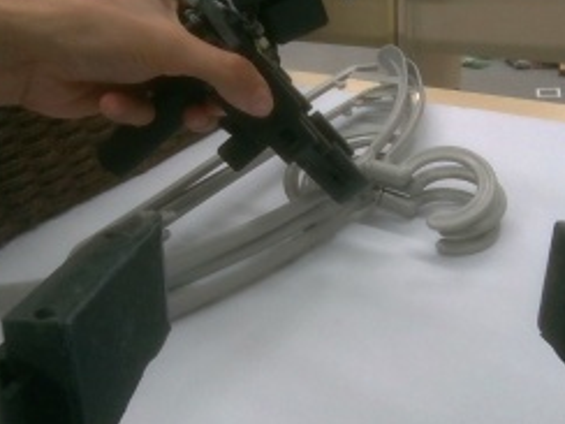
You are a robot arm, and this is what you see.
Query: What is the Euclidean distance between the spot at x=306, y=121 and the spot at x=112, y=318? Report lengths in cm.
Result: 20.3 centimetres.
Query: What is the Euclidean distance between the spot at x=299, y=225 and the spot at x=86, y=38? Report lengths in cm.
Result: 15.8 centimetres.
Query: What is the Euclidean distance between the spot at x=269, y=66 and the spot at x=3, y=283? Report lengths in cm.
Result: 23.2 centimetres.
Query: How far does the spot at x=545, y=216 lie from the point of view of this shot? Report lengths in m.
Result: 0.319 metres.
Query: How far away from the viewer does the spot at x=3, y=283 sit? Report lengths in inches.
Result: 13.3 inches.
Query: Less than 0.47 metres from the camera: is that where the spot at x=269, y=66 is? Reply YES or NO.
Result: YES.
